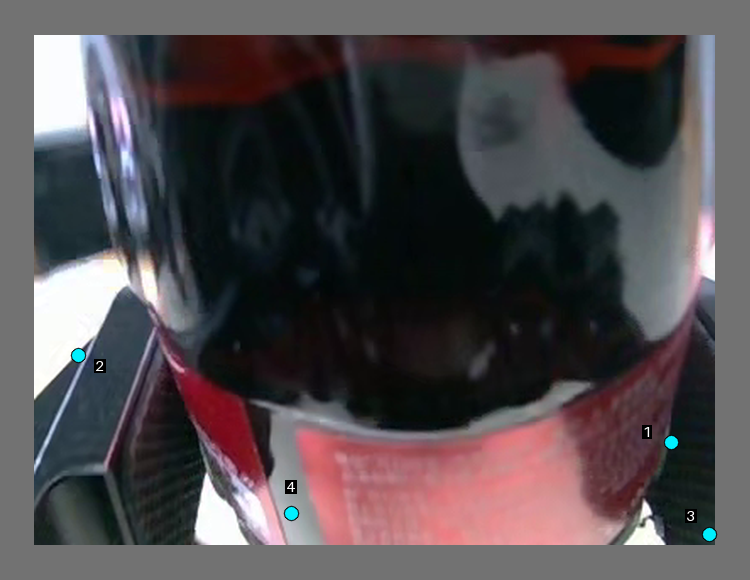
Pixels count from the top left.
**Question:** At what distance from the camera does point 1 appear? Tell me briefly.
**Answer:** 7.5 cm.

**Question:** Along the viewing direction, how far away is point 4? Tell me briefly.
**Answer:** Its depth is about 6.2 cm.

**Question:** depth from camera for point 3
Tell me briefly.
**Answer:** 7.1 cm.

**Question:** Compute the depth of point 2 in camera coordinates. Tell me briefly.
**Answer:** Looks like 6.5 cm.

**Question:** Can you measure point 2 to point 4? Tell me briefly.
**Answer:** I get 2.6 cm.

